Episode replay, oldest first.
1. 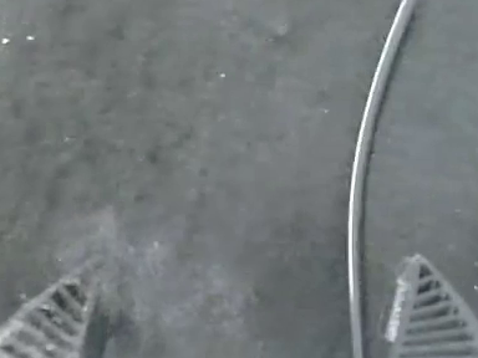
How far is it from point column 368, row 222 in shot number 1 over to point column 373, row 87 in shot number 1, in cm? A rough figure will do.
4 cm
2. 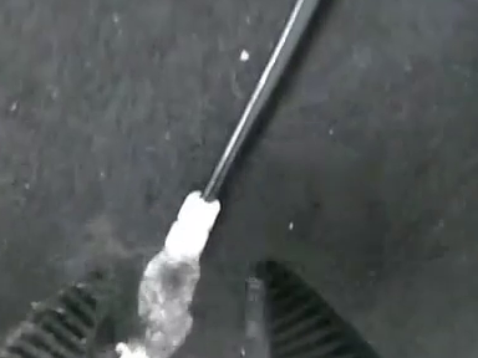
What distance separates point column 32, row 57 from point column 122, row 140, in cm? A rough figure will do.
3 cm
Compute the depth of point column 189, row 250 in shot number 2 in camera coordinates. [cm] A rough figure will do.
14 cm
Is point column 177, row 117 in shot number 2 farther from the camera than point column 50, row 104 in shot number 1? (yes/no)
no
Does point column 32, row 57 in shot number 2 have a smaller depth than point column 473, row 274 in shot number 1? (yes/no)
yes
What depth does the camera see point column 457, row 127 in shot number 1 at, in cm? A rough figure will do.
18 cm
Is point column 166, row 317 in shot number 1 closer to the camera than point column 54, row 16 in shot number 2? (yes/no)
no
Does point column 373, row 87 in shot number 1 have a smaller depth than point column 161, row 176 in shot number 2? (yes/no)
no
